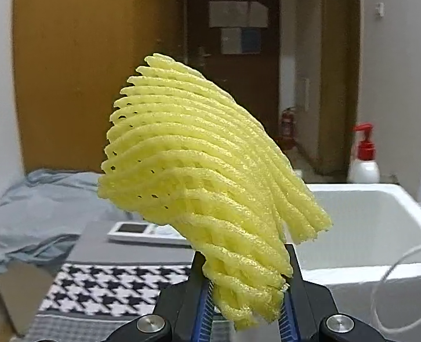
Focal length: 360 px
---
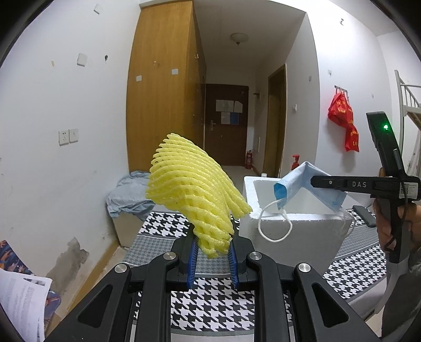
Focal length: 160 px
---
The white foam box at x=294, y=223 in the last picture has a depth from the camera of 0.19 metres.
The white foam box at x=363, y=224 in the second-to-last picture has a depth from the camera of 0.35 metres.
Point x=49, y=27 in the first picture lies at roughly 1.35 metres from the camera.
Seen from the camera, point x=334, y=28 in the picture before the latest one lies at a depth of 2.64 metres.
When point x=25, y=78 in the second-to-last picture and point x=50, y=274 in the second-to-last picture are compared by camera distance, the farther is point x=25, y=78 in the second-to-last picture.
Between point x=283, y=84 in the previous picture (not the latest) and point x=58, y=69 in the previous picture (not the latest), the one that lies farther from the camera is point x=283, y=84 in the previous picture (not the latest).
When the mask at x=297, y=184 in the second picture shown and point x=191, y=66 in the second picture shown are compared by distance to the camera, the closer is the mask at x=297, y=184 in the second picture shown.
